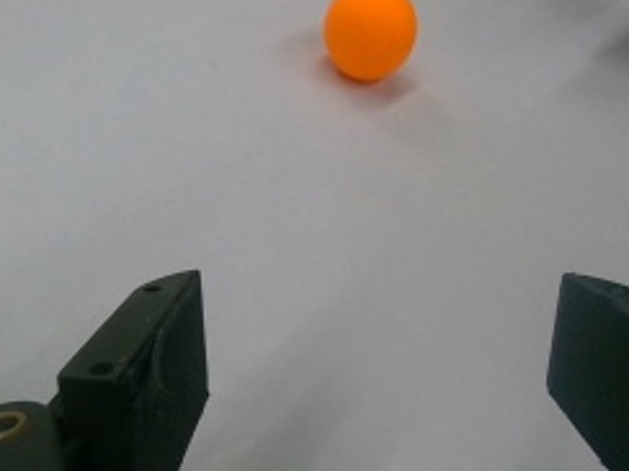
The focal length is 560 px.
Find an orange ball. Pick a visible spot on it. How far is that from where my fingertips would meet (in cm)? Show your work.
Where the fingertips would meet: pixel (373, 335), depth ≈ 11.2 cm
Orange ball: pixel (369, 29), depth ≈ 22.8 cm
Ahead = object depth - fingertip depth = 22.8 - 11.2 = 11.6 cm
Right of the fingertips ≈ 1.0 cm
Down from the fingertips ≈ -11.9 cm
Straight-line distance = sqrt(ahead^2 + right^2 + down^2) = sqrt(11.6^2 + 1.0^2 + (-11.9)^2) = 16.6 cm
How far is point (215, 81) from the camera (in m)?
0.233
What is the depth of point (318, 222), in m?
0.200
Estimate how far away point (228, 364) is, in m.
0.162
